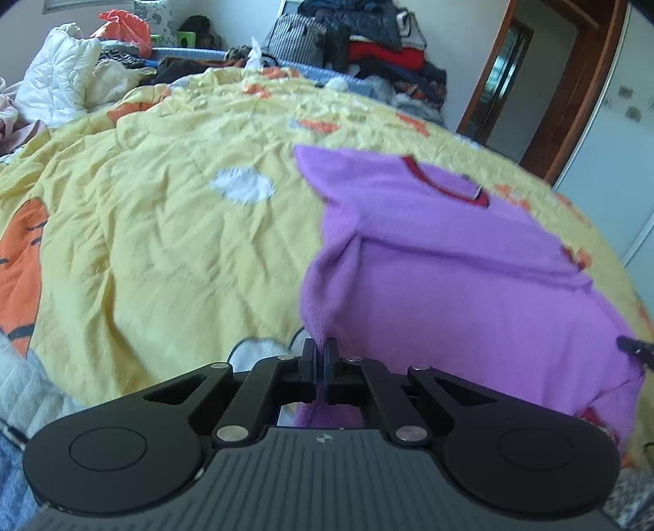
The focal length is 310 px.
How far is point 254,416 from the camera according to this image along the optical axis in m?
0.07

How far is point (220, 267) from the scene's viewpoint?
0.21 meters

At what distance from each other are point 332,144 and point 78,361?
41.4cm

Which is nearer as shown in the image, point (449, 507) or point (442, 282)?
point (449, 507)

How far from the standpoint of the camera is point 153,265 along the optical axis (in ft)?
0.63

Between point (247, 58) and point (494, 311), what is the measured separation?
38.99 inches

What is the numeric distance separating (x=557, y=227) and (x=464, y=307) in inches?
19.33

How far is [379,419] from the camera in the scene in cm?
6.7

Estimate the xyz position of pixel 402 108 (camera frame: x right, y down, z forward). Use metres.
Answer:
(0.553, -1.176, 1.885)

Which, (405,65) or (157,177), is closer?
(157,177)

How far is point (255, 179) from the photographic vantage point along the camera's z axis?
30.4cm

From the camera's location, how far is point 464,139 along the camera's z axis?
789 mm

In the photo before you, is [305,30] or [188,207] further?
[305,30]

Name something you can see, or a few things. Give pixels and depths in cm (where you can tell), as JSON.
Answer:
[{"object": "small purple sweater", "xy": [449, 286], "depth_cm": 26.3}, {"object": "yellow bedspread", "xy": [143, 213], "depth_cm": 22.2}, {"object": "orange bag", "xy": [122, 27]}]

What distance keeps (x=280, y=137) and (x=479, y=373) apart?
14.63 inches

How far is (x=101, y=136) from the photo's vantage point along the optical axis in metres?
0.29

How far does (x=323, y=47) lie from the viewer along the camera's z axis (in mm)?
1579

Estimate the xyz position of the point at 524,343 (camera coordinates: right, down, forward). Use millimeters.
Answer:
(187, 65, 235)
